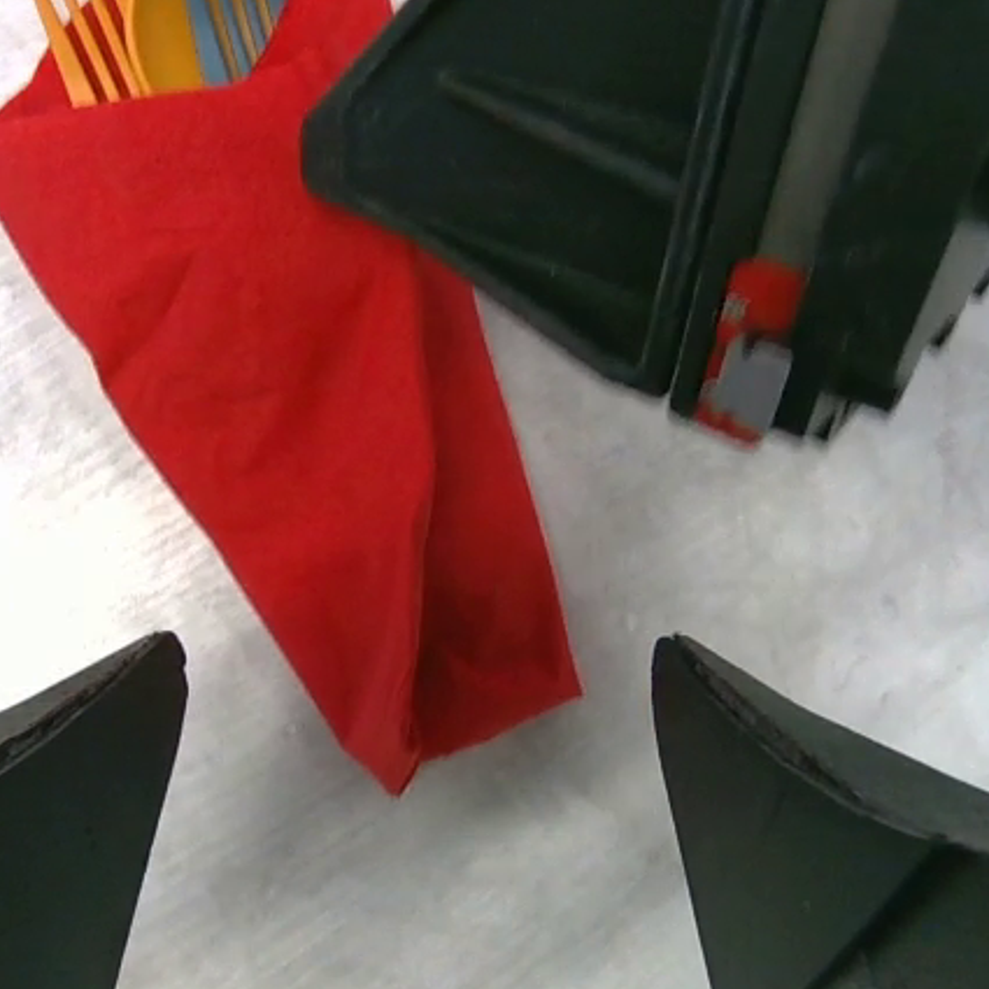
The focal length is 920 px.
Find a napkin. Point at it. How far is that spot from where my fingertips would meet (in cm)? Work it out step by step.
Where the fingertips would meet: pixel (420, 653), depth ≈ 14.9 cm
Napkin: pixel (294, 361), depth ≈ 17.0 cm
Ahead = object depth - fingertip depth = 17.0 - 14.9 = 2.1 cm
Right of the fingertips ≈ -2.4 cm
Down from the fingertips ≈ -5.2 cm
Distance = sqrt(ahead^2 + right^2 + down^2) = sqrt(2.1^2 + (-2.4)^2 + (-5.2)^2) = 6.1 cm
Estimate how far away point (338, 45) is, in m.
0.188
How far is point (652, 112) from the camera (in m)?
0.107
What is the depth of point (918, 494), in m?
0.218
